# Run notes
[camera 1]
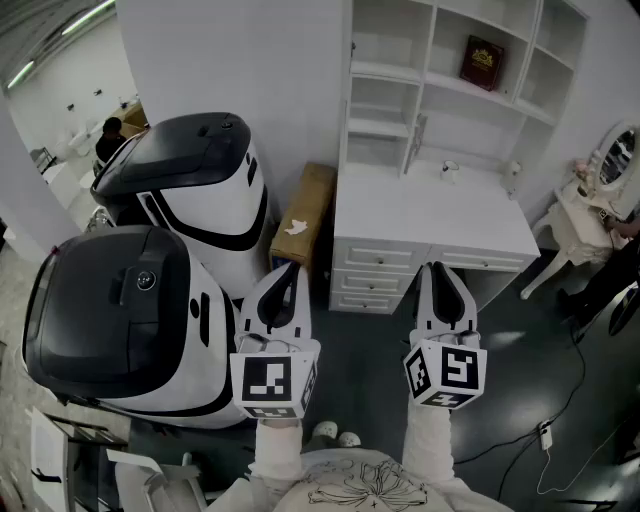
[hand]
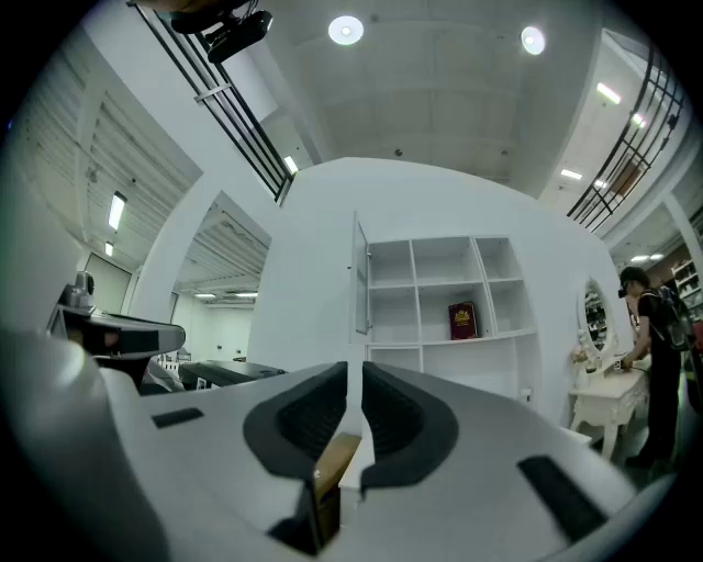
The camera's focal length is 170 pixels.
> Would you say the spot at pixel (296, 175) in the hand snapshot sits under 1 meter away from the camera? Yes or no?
No
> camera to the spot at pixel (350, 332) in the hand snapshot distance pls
Approximately 0.6 meters
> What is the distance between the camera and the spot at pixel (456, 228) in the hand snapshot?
Approximately 1.3 meters
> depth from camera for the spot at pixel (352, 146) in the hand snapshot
Approximately 3.8 meters
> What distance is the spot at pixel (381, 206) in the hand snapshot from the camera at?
Approximately 1.6 meters
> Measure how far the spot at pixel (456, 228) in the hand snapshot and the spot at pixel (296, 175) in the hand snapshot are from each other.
Approximately 2.4 meters
